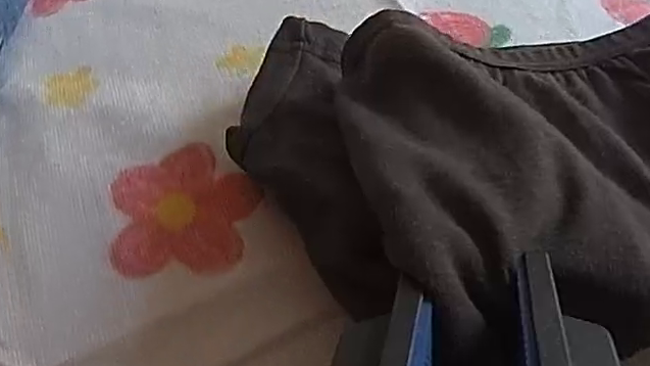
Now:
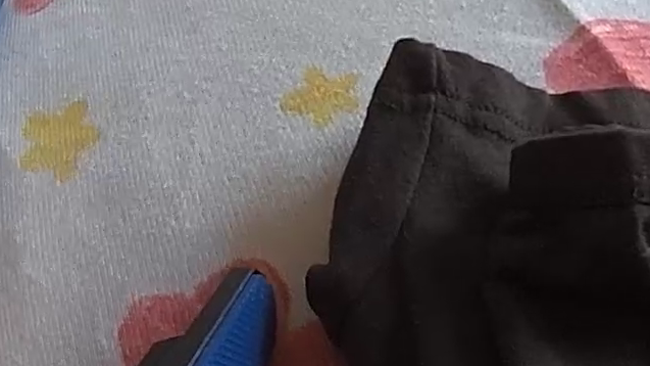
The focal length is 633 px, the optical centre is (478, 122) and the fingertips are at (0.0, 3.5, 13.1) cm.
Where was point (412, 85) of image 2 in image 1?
[290, 38]
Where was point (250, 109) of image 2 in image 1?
[196, 67]
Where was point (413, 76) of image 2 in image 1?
[291, 33]
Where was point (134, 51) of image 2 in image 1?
[119, 38]
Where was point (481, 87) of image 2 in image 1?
[331, 40]
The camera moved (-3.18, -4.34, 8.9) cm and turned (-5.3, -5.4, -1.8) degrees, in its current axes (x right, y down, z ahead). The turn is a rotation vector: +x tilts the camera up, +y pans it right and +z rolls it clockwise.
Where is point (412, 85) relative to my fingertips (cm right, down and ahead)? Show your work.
Match in image 1: (290, 38)
Lens distortion: small
Without the rotation = (290, 38) rotated by (5.3, 5.4, 1.8) degrees = (354, -25)
Shift in y = -25 - 85 = -110 px
Pixels from centre = -25 - 122 = -147 px
Depth = (focal length · move down - pixels from centre · move ahead) / shift = (633 · (-4.34) - (-147) · 8.9) / (-110) = (-2747.22 - (-1308.3)) / (-110) = -1438.92 / (-110) = 13.1 cm
Right of the camera = (x - centre x) · depth / focal length = (412 - 478) · 13.1 / 633 = -1.4 cm
Down from the camera = (y - centre y) · depth / focal length = (85 - 122) · 13.1 / 633 = -0.8 cm
From the fingertips = (right, down, depth) - fingertips = (-1.4, -0.8, 13.1) - (0.0, 3.5, 13.1) = (-1.4, -4.3, 0.0) cm
Between the fingers? no
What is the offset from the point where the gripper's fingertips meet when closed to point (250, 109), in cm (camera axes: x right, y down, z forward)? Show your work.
Match in image 1: (196, 67)
Lens distortion: large, but it has little effect on this depth
Without the rotation = (196, 67) rotated by (5.3, 5.4, 1.8) degrees = (264, 3)
Shift in y = 3 - 109 = -106 px
Pixels from centre = 3 - 122 = -119 px
Depth = (focal length · move down - pixels from centre · move ahead) / shift = (633 · (-4.34) - (-119) · 8.9) / (-106) = (-2747.22 - (-1059.1)) / (-106) = -1688.12 / (-106) = 15.9 cm
Right of the camera ≈ -6.0 cm
Down from the camera ≈ -0.3 cm
From the fingertips = (right, down, depth) - fingertips = (-6.0, -0.3, 15.9) - (0.0, 3.5, 13.1) = (-6.0, -3.8, 2.8) cm
Between the fingers? no
